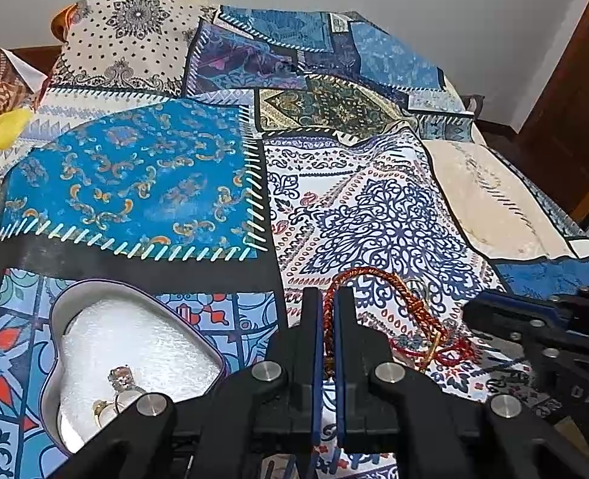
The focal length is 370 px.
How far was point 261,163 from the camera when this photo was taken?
0.327 meters

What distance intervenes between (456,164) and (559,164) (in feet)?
6.076

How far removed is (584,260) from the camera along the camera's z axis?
32.3cm

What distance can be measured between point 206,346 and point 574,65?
2.321m

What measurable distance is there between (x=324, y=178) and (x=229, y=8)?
0.590 m

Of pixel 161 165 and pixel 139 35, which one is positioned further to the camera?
pixel 139 35

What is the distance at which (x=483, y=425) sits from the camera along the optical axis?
64 millimetres

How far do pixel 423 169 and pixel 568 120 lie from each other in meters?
1.980

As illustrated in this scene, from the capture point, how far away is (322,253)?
0.262m

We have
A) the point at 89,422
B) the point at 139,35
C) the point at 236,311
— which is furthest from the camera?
the point at 139,35

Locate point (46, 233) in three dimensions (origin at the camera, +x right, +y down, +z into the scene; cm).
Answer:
(-17.5, 0.0, 22.0)

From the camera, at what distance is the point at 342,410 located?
0.075 meters

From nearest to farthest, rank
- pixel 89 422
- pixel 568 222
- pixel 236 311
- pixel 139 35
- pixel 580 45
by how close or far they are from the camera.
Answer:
pixel 89 422 → pixel 236 311 → pixel 568 222 → pixel 139 35 → pixel 580 45

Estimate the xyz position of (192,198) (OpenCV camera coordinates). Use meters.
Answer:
(-0.082, -0.032, 0.288)

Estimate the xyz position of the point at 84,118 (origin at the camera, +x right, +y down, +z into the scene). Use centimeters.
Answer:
(-30.3, -16.2, 44.8)

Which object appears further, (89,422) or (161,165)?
(161,165)

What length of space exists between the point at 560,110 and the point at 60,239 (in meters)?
2.325

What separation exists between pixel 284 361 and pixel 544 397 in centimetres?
17.3

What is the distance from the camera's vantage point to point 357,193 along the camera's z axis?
0.992ft

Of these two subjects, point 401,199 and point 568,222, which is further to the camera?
point 568,222

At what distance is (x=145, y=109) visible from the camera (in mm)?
363

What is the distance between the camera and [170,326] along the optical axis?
0.635 feet

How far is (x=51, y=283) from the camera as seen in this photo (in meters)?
0.206
